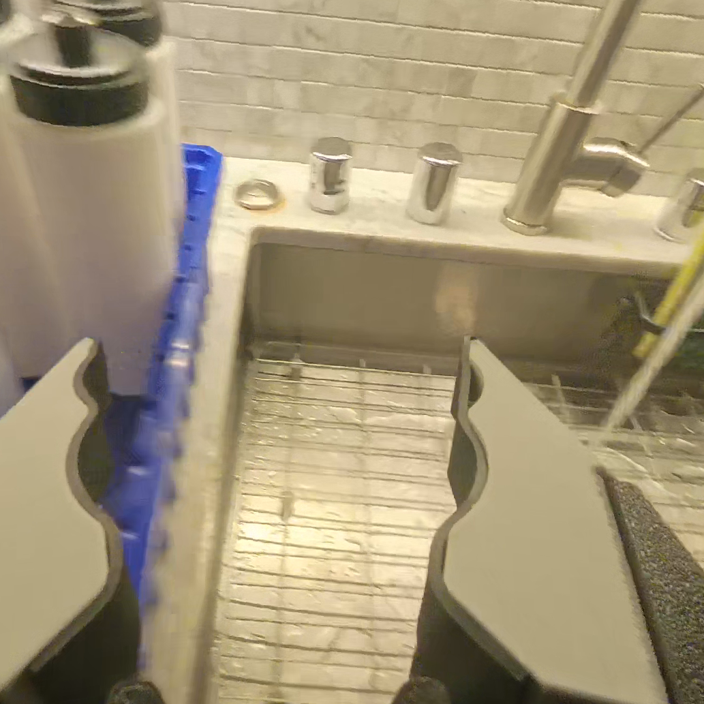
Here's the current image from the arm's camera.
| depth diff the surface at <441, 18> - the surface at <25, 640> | 47.6 cm. |
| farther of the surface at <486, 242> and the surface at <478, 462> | The surface at <486, 242>. |
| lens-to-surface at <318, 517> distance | 51.9 cm. |
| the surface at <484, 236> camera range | 57.6 cm. |
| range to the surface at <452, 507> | 55.7 cm. |
